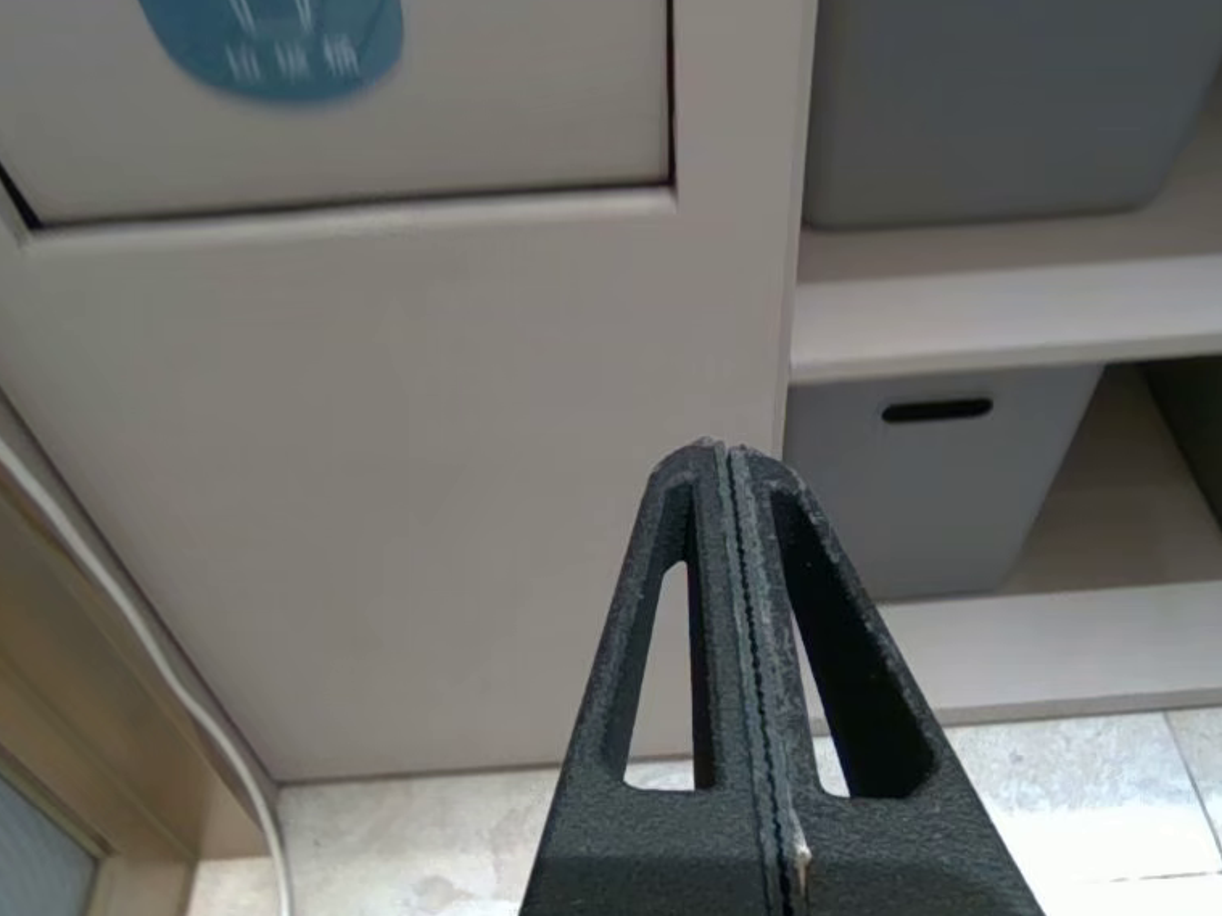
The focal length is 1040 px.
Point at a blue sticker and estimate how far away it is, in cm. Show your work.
Position in the image: (271, 8)
Edges: (145, 16), (401, 16)
Size in the image = 401 - 145 = 256 px
Real size ≈ 9.7 cm
Depth = focal length × real size / size in the image = 1040 × 9.7 / 256 = 39.4 cm
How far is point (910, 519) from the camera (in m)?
0.852
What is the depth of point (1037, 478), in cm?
82.1
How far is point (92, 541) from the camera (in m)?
0.594
